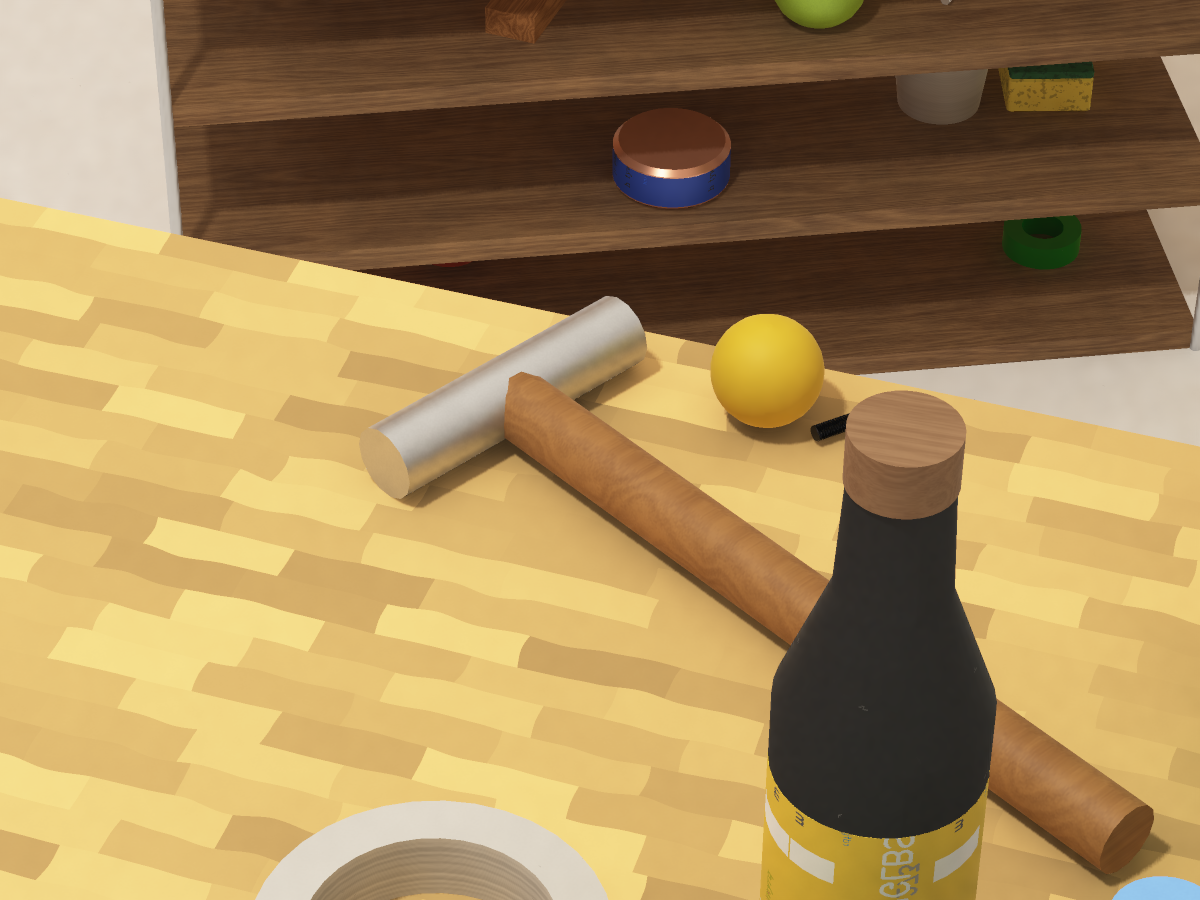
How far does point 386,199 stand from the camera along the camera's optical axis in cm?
254.5

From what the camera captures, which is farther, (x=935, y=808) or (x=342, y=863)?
(x=342, y=863)

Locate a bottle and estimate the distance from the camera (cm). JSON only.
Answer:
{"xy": [884, 684], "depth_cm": 91.2}

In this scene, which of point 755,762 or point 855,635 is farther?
point 755,762

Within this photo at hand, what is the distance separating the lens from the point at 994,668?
1152mm

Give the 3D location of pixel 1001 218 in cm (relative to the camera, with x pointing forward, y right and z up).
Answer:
(256.0, 29.0, 16.7)

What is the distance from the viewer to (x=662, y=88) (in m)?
2.446

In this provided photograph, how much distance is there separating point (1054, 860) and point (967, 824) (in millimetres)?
148

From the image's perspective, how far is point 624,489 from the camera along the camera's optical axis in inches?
46.70

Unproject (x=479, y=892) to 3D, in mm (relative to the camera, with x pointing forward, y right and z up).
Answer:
(1071, -36, -134)

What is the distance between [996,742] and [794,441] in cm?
18.1

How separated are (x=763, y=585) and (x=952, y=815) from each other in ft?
0.725

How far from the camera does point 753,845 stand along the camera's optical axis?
42.94 inches

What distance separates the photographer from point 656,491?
3.872 ft

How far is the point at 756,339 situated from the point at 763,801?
18.7 cm

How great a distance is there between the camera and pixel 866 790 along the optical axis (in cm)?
92.5

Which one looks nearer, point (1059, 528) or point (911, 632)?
point (911, 632)

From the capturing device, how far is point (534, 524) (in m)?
1.204
